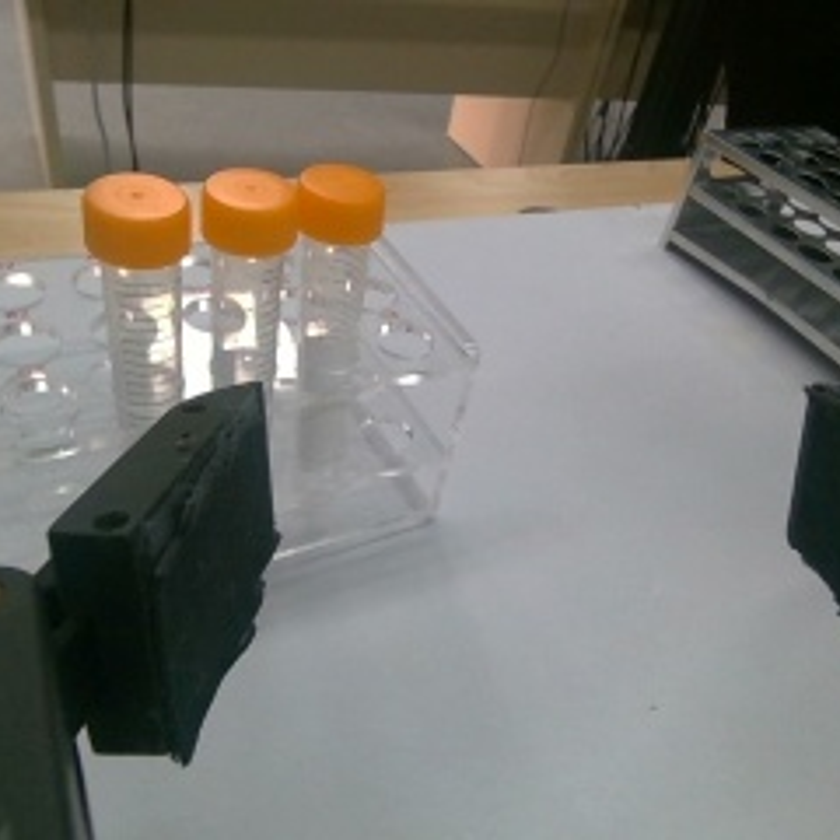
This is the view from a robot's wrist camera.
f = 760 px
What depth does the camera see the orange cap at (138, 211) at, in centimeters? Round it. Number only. 15
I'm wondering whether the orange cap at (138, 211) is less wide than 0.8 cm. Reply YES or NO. NO
